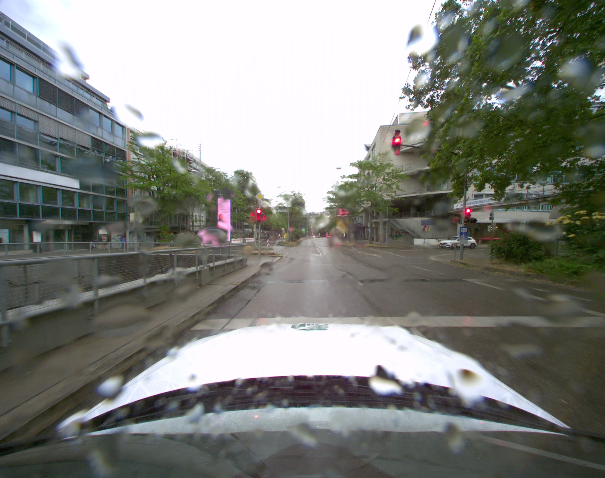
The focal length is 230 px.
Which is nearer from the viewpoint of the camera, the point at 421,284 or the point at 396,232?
the point at 421,284

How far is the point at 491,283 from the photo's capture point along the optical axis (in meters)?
7.38

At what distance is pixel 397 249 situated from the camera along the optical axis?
92.6 ft

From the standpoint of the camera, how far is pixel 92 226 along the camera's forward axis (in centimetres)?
2501

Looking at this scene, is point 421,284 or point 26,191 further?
point 26,191

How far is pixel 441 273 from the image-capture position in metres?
9.35

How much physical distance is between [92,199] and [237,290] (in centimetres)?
2827

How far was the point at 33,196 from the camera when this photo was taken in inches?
779

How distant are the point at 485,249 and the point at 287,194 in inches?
1593

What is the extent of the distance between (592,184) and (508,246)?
32.5 ft

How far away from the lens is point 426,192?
3814 centimetres

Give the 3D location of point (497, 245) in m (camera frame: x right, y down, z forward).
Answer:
(9.27, 0.36, 10.98)

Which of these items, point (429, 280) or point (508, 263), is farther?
point (508, 263)

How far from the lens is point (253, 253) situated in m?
18.0

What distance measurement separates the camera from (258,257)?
56.3ft

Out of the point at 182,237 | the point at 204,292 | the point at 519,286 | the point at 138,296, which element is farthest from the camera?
the point at 182,237

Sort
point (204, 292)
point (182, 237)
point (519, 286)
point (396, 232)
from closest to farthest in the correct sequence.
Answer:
point (204, 292) < point (519, 286) < point (182, 237) < point (396, 232)

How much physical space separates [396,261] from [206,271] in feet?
38.0

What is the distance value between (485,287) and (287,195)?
44.4 meters

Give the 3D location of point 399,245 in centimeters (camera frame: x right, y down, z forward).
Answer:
(1415, 123, 3468)

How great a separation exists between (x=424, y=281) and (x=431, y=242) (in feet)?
109

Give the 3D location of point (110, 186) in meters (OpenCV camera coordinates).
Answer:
(-23.36, -6.06, 26.97)

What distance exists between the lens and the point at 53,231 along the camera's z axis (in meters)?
21.3
